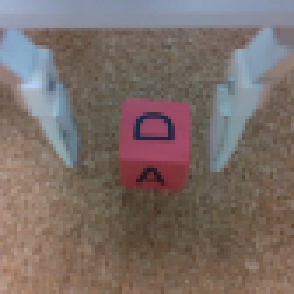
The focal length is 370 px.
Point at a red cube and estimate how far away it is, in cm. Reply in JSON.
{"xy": [155, 145], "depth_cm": 17.6}
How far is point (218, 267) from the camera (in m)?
0.183
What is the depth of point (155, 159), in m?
0.173
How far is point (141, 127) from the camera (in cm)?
17.9
